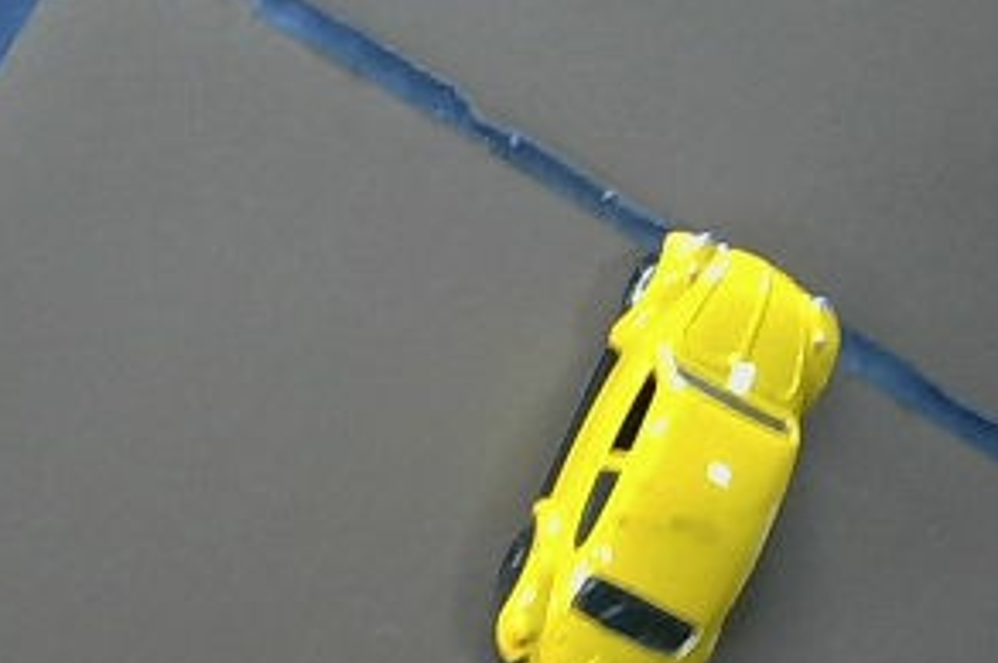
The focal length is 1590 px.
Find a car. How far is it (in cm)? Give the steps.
Pixel: (634, 555)
Endpoints: (567, 436), (768, 530)
Apparent span = sqrt((768 - 567)**2 + (530 - 436)**2) = 222 px
Actual span ~ 4.8 cm
Depth = focal length * actual span / apparent span = 1590 * 4.8 / 222 = 34.4 cm
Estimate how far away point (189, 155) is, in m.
0.356
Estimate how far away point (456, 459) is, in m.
0.359
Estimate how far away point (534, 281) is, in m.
0.368
